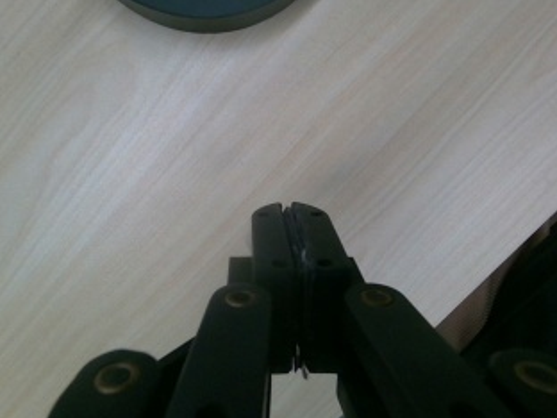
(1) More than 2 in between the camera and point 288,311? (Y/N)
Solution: Y
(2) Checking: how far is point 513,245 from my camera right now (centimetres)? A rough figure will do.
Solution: Roughly 25 cm from the viewpoint.
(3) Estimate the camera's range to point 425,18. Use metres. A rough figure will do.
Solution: 0.22 m, roughly.
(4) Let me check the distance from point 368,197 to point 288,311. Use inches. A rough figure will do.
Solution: ~6 in
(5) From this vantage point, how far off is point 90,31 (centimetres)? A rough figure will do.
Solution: 20 cm or so.
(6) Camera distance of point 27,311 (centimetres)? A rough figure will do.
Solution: Point 27,311 sits about 22 cm away.
